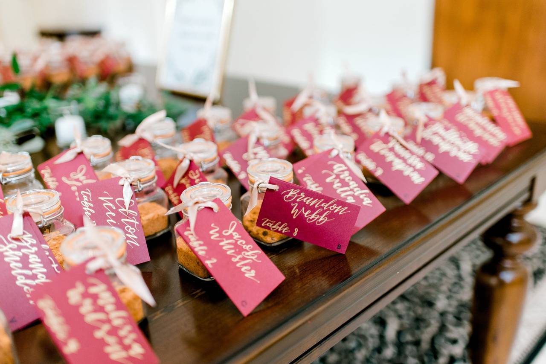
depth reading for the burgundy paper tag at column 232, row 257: 17.8 inches
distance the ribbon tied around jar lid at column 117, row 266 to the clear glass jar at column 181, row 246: 3.6 inches
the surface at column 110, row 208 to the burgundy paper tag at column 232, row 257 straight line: 4.4 inches
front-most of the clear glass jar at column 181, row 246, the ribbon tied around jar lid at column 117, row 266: the ribbon tied around jar lid
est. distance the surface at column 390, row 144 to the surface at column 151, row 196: 9.2 inches
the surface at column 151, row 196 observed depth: 21.6 inches
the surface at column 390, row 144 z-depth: 23.8 inches
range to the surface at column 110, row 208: 19.4 inches
